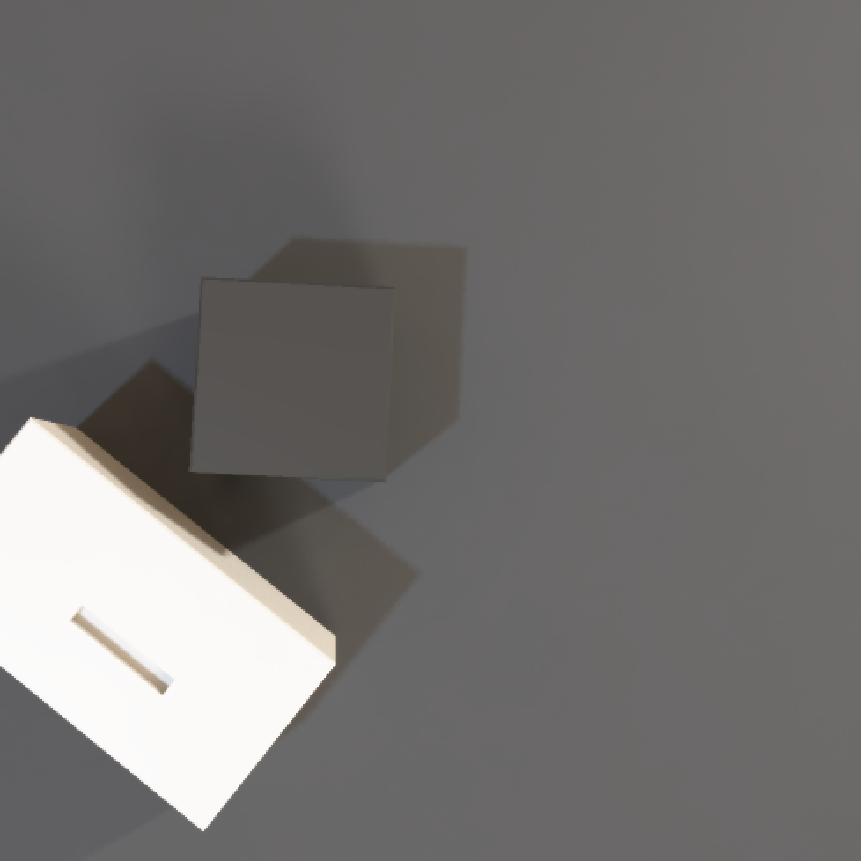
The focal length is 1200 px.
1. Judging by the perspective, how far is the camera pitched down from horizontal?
85 degrees.
